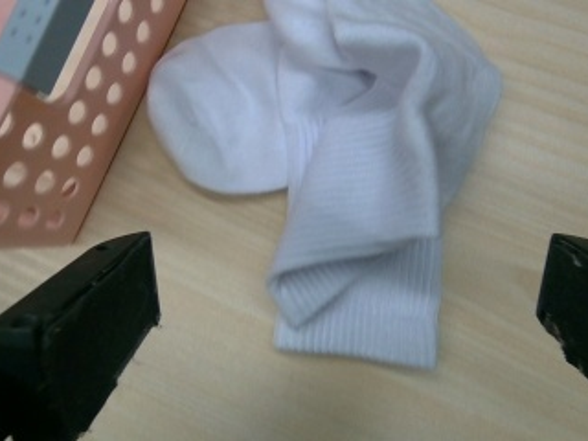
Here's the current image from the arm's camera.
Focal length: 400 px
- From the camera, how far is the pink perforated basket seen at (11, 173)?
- Approximately 5.5 in.
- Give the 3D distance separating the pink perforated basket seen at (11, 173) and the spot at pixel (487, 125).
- I'd say 7.5 in.
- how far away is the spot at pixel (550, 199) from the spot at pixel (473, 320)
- They're about 2.5 in apart.
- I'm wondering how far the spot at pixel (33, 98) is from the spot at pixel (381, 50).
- My estimate is 5.0 in.
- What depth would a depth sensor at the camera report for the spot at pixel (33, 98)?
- It's roughly 5.4 in from the lens.
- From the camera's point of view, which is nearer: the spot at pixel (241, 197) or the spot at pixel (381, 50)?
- The spot at pixel (381, 50) is the nearer one.
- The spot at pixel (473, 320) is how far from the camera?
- Its depth is about 6.8 in.
